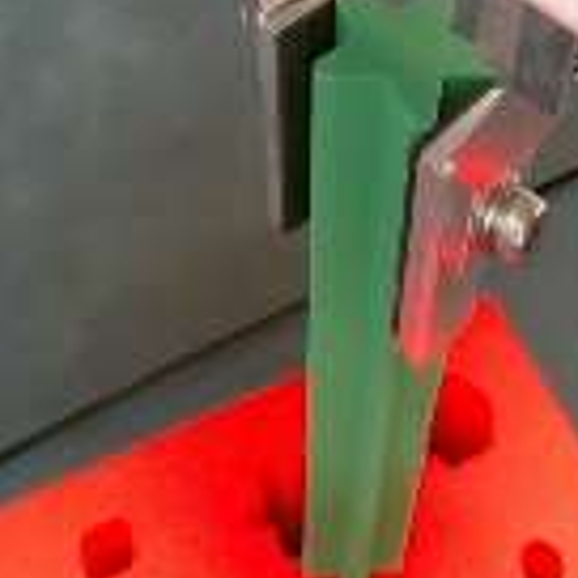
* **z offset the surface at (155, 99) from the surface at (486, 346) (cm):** 5.8
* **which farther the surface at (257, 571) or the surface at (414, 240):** surface at (257, 571)
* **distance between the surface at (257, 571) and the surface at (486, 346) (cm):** 12.4
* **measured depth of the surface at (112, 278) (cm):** 33.9
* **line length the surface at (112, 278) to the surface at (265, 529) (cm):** 14.1
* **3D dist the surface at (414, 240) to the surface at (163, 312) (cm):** 23.6
